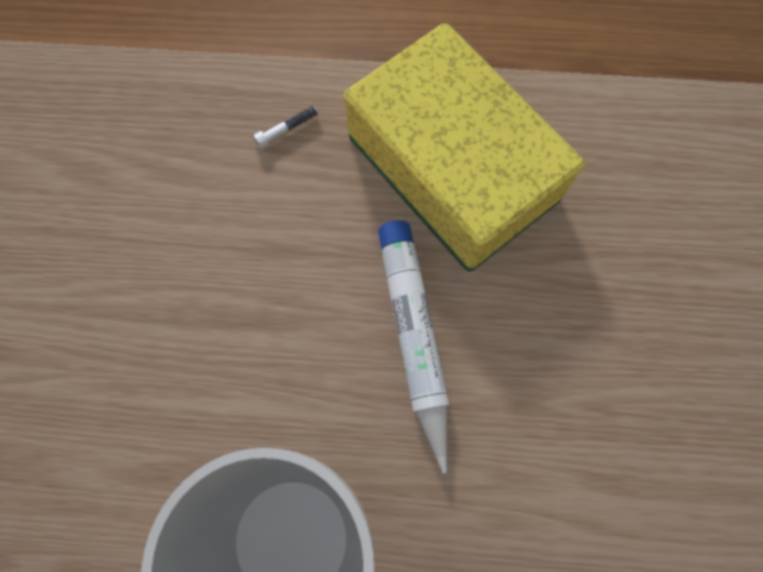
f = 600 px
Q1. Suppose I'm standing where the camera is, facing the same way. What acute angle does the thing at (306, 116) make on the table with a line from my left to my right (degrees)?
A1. 33 deg

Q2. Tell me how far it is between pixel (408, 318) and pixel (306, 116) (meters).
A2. 0.118 meters

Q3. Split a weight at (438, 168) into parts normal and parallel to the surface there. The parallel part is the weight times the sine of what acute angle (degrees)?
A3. 0 deg

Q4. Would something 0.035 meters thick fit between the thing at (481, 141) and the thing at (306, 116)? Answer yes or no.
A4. no

